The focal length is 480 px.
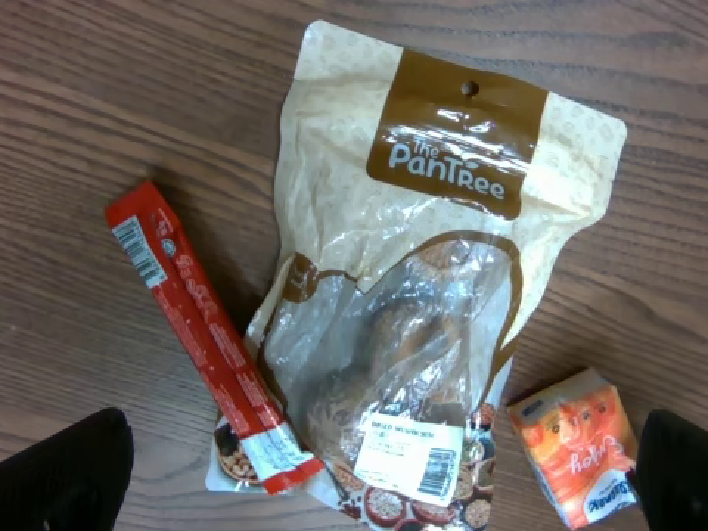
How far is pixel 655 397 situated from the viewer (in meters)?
0.262

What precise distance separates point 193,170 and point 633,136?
0.212 metres

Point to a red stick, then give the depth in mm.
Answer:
[202,347], 223 mm

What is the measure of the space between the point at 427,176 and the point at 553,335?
0.117 metres

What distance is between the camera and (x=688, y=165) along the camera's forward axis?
0.232 m

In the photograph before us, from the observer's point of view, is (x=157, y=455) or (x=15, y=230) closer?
(x=15, y=230)

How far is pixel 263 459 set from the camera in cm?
23.0

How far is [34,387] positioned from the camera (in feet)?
0.809

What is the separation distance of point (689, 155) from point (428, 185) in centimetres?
14.2

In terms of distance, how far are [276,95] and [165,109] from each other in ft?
0.163

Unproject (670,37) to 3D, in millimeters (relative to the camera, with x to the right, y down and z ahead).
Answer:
(151, -109, 218)

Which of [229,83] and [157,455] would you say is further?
[157,455]

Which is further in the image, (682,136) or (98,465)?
(682,136)

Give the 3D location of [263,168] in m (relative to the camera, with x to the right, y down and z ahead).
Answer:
(-0.042, -0.045, 0.226)

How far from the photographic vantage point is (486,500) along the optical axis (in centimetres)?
23.2

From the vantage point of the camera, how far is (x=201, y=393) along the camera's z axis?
25.1 centimetres

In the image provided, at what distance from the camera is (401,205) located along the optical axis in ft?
0.665

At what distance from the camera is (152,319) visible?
24.1cm
